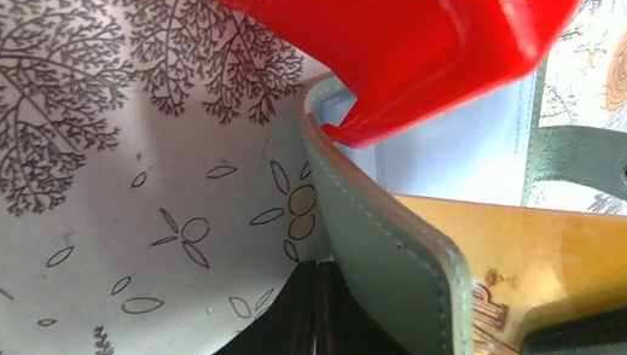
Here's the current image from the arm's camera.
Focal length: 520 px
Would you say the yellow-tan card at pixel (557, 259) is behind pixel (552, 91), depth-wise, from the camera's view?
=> No.
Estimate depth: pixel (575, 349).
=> Looks like 10.4 centimetres.
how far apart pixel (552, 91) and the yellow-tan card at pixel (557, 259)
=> roughly 13.0 centimetres
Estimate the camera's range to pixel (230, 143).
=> Around 12.0 centimetres.
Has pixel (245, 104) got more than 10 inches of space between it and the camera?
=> No.
